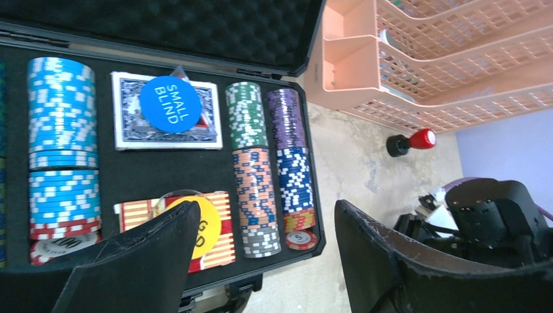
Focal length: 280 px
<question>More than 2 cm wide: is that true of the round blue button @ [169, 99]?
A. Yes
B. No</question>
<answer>A.</answer>
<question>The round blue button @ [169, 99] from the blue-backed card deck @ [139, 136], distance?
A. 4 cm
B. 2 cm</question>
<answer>A.</answer>
